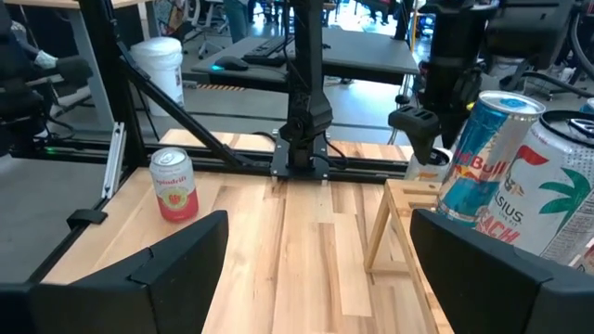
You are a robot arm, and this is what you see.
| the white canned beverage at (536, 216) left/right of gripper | Right. |
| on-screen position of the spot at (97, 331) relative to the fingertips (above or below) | Below. |
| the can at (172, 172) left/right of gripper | Left. |
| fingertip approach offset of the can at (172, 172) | 34.6 cm. |
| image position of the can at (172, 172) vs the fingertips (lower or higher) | Higher. |
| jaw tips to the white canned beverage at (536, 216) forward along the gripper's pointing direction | 6.6 cm. |
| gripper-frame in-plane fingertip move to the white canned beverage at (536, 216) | Right 13.8 cm; down 3.6 cm. |
